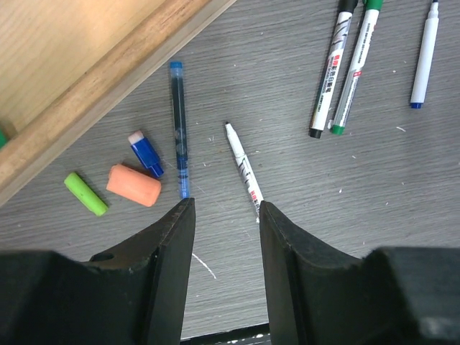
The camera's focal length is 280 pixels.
**To grasp the blue cap @ [142, 147], what opening width is needed, in inches?**
0.6

**what length is the blue cap @ [142, 147]
(in inches)**
1.3

**distance the blue-ended pen @ [176, 66] and the blue cap @ [142, 147]
(in inches)**
2.7

